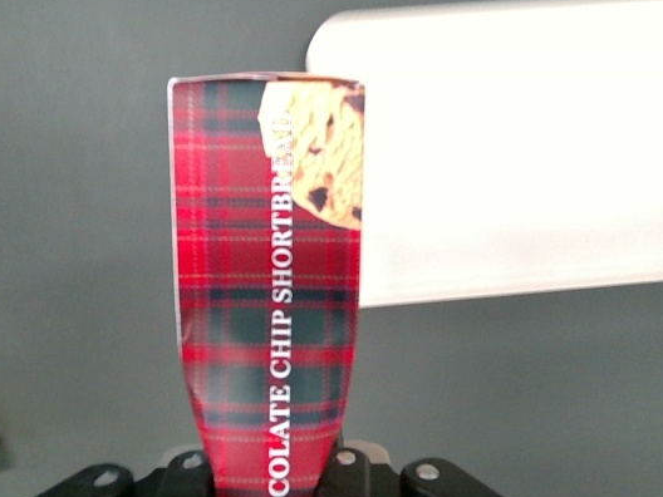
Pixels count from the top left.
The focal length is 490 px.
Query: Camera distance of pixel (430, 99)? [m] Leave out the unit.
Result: 0.437
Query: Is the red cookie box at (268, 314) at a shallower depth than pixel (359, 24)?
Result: yes
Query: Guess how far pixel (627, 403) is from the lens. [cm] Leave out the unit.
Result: 49.8
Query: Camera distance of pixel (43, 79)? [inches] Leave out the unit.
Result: 16.3
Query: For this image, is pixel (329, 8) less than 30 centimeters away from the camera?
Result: no
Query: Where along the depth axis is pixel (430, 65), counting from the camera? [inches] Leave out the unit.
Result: 17.0
